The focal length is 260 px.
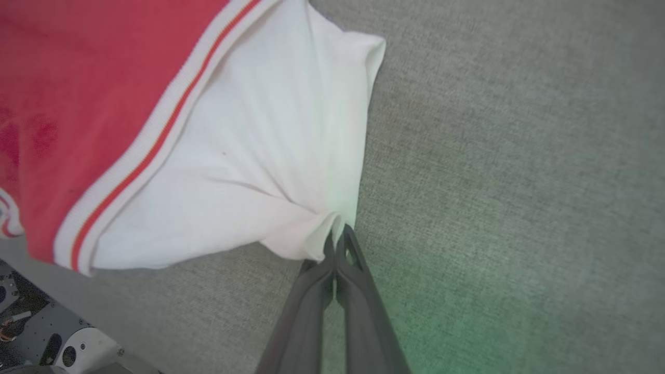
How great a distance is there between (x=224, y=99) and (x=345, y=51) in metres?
0.055

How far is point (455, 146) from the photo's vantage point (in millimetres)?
101

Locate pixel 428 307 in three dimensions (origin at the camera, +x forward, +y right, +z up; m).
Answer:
(0.095, 0.037, -0.045)

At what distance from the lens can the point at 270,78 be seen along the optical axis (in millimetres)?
108

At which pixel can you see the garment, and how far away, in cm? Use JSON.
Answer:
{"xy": [249, 150], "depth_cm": 10.6}

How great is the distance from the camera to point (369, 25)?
0.111m

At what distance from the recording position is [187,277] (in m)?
0.108

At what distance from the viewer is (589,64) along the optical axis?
10.2 cm

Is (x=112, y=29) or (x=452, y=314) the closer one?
(x=452, y=314)

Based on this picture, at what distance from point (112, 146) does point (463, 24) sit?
16.5cm

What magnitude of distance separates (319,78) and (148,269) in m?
0.112

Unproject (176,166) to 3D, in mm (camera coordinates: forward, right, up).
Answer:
(110, -66, 9)

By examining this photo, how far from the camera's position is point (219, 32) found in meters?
0.108

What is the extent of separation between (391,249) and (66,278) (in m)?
0.154

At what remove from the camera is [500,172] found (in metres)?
0.098

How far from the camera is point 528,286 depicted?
9.1cm

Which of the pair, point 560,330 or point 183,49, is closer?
point 560,330
